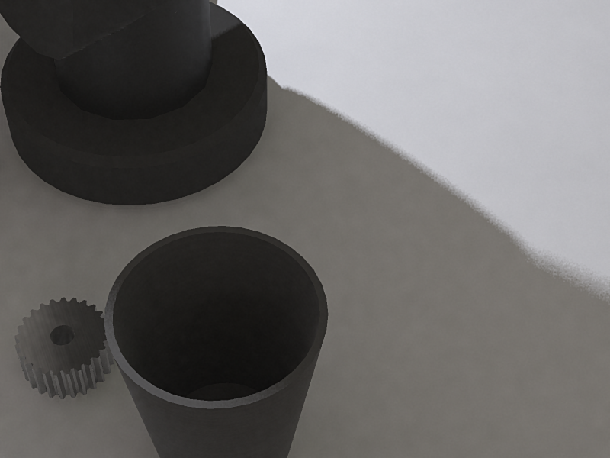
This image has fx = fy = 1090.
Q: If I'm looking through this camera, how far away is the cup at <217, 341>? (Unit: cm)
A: around 46.3 cm
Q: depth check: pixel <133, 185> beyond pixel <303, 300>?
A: yes
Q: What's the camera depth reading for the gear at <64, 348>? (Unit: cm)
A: around 47.2 cm
